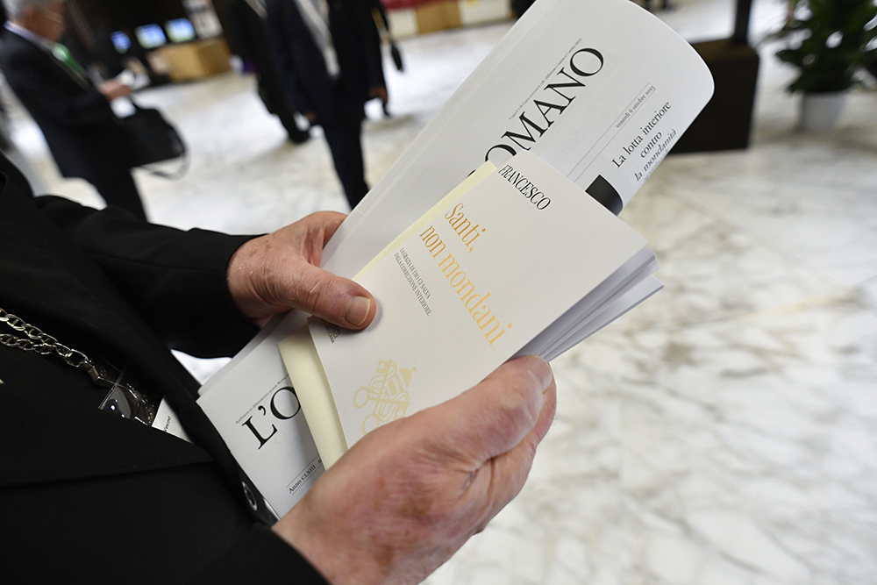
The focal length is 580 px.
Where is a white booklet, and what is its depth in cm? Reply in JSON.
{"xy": [465, 298], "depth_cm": 28.8}
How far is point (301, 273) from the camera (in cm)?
34.1
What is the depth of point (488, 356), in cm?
27.3
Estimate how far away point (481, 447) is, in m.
0.257
